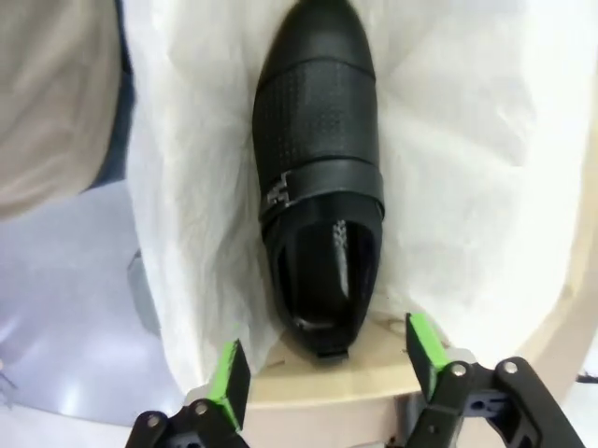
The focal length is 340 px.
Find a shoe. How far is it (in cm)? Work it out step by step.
Location: (317, 120)
Edge pixels: (259, 183), (381, 174)
Apparent span = √((381 − 259)² + (183 − 174)²) = 122 px
Real span ≈ 7.7 cm
Depth = focal length × real span / apparent span = 340 × 7.7 / 122 = 21.5 cm
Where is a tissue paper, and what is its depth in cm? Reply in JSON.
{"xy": [466, 140], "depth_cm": 26.1}
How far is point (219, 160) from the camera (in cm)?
19.8
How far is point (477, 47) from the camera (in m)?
0.24
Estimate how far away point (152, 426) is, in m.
0.09
